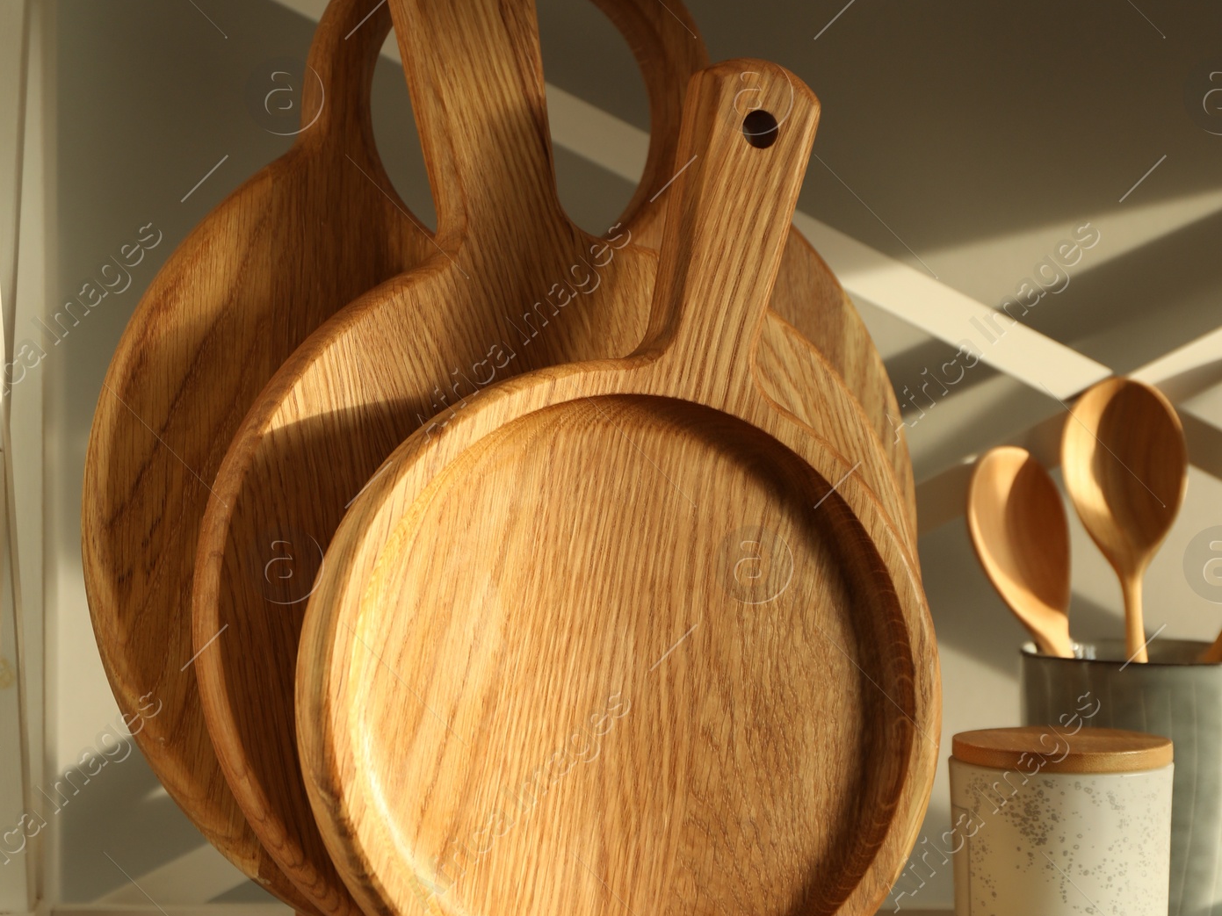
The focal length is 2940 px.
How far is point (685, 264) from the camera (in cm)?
112.9
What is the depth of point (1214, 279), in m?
1.41
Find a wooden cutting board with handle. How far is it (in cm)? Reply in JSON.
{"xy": [422, 352], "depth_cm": 117.0}
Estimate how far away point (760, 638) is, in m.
1.17
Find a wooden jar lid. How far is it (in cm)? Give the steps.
Pixel: (1062, 750)
Edge pixels: (955, 746), (1172, 753)
Size in the image = sqrt((1172 - 955)**2 + (753 - 746)**2) = 217 px
Physical size ~ 8.7 cm
Distance = focal length * physical size / size in the image = 2940 * 8.7 / 217 = 117.9 cm
